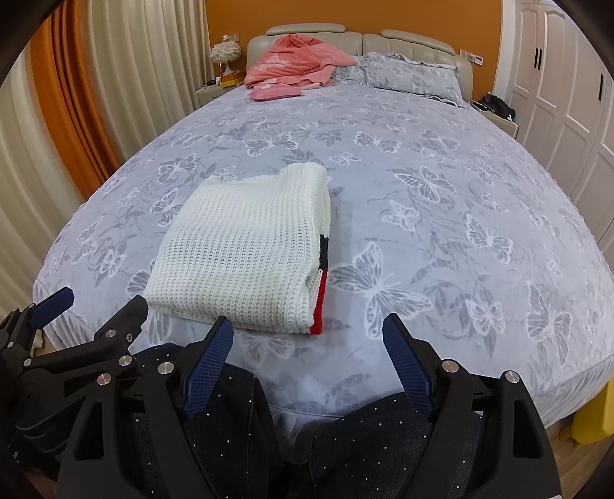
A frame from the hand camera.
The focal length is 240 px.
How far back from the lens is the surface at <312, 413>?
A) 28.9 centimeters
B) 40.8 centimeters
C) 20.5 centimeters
C
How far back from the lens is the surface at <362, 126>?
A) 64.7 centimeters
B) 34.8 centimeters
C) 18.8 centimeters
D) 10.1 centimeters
A
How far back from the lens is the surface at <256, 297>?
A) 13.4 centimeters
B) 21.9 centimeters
B
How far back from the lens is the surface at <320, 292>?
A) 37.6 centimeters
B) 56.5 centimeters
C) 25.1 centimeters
C
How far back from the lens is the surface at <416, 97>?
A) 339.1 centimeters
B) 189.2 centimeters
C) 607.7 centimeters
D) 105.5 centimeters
D
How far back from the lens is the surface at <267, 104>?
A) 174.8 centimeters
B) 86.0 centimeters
B
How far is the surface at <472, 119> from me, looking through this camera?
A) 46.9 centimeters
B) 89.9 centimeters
B
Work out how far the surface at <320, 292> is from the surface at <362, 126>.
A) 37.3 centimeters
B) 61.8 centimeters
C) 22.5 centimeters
B
